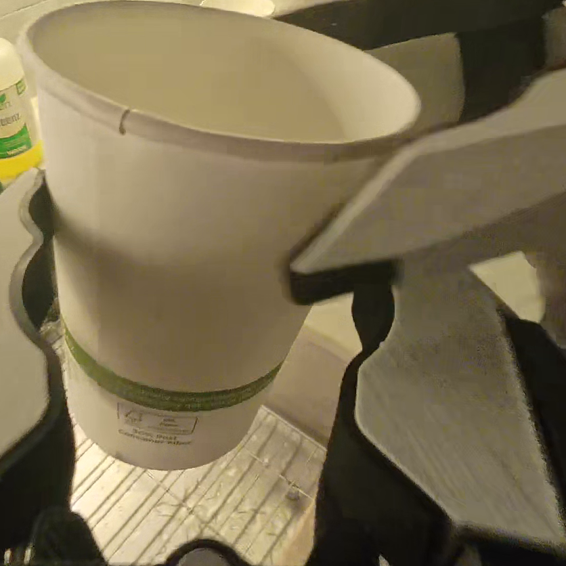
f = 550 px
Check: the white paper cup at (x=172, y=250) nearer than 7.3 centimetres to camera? No.
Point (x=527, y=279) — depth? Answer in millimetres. Depth: 517 millimetres.
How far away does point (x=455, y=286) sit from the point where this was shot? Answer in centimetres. Around 10.1 centimetres.
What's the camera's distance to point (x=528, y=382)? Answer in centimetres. The camera is 8.5 centimetres from point (x=528, y=382).
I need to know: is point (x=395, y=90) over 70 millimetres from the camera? Yes.
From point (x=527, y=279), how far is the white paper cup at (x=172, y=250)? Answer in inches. My estimate is 18.6 inches.
